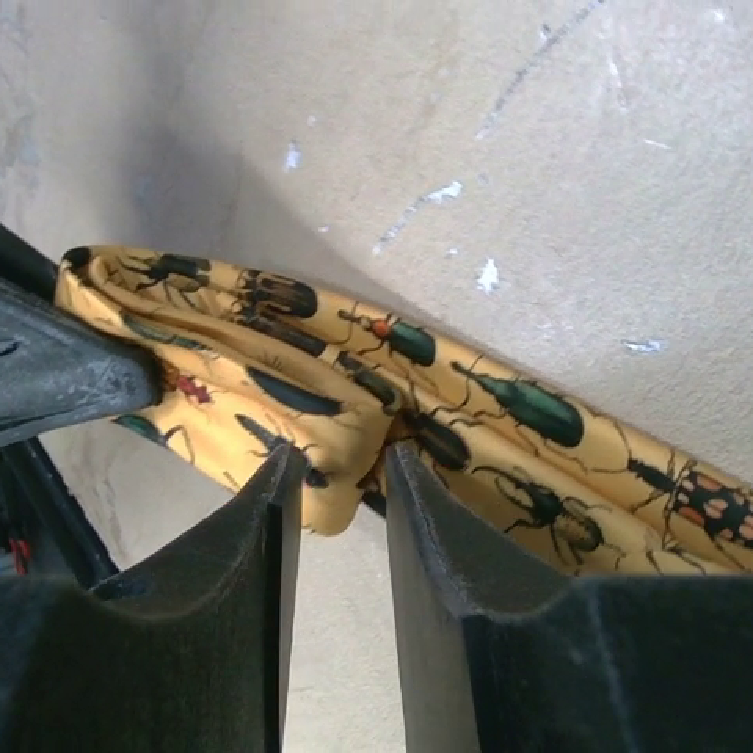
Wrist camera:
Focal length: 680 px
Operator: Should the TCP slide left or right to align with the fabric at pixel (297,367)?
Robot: Left, no doubt.
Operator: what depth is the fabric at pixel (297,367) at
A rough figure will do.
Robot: 160 mm from the camera.
